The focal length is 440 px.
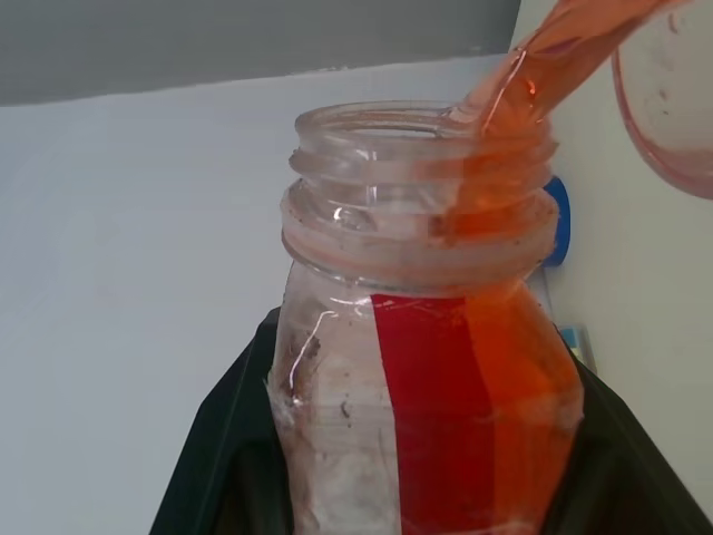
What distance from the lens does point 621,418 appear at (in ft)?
0.228

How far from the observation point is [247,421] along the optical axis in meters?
0.064

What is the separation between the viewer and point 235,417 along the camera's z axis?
65 mm

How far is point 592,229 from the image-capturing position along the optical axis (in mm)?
457

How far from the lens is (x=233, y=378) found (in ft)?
0.235

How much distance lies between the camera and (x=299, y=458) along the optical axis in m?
0.064
